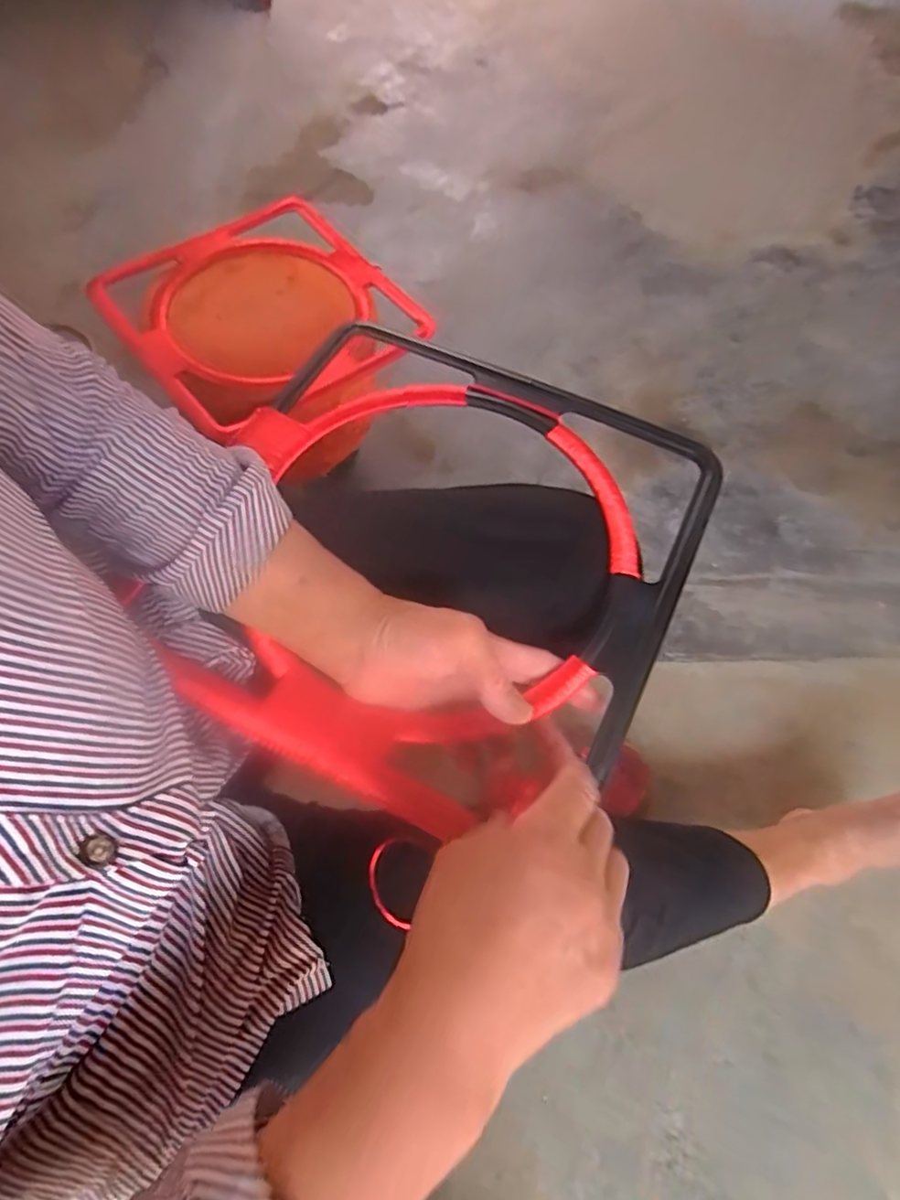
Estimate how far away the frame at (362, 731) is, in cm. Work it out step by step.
Endpoints: (244, 442), (677, 608)
True span ≈ 32.2 cm
Apparent span = √((677 − 244)² + (608 − 442)²) = 464 px
Focal length ≈ 610 px
Distance = focal length × true span / apparent span = 610 × 32.2 / 464 = 42.3 cm
